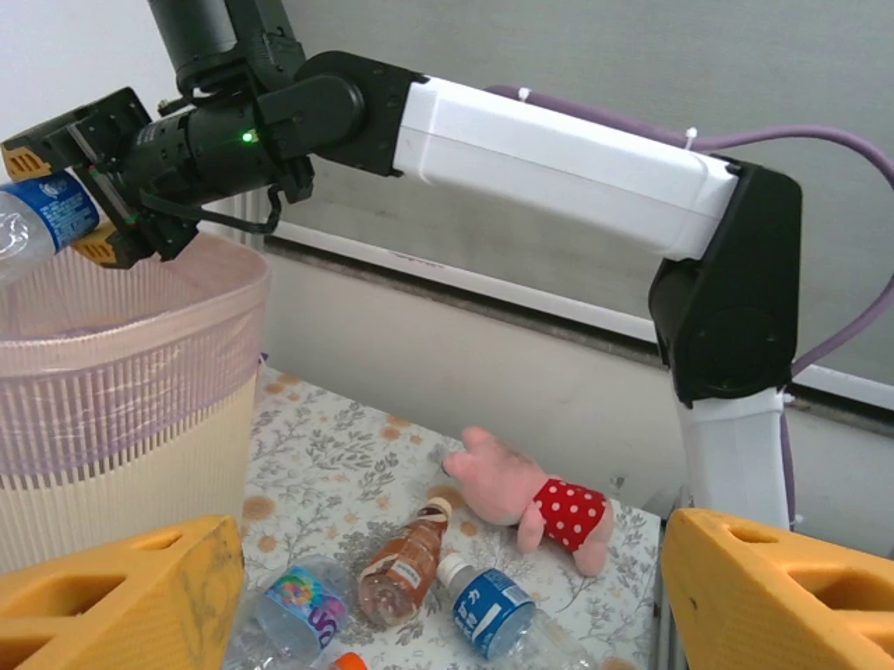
Q1. lateral delta fingertips to the brown bottle
(in mm)
A1. left 44 millimetres

Q2. alignment move for the label at pixel (296, 592) (mm)?
A2. left 126 millimetres, down 319 millimetres

Q3. wrist camera: gripper needs up or down to point at the brown bottle?
A3. down

